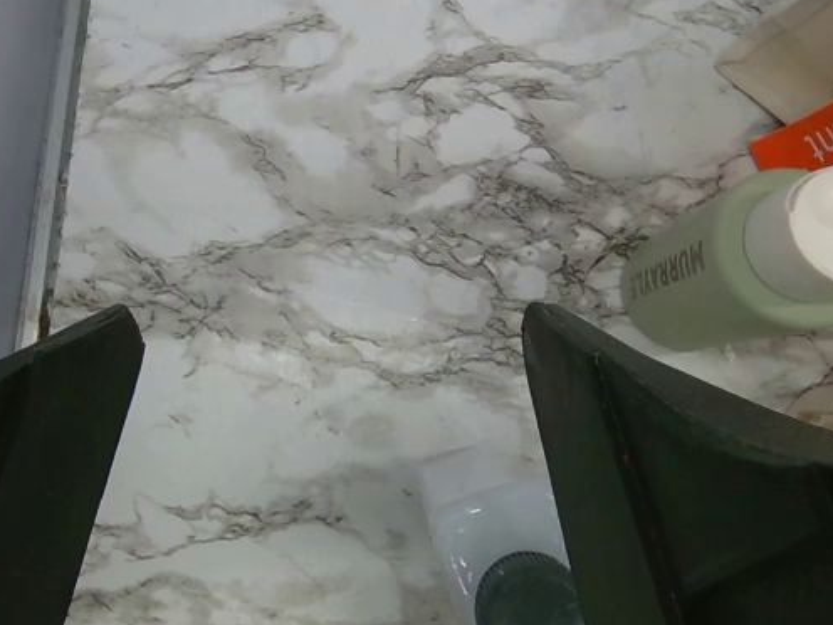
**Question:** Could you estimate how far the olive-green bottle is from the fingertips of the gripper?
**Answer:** 19.0cm.

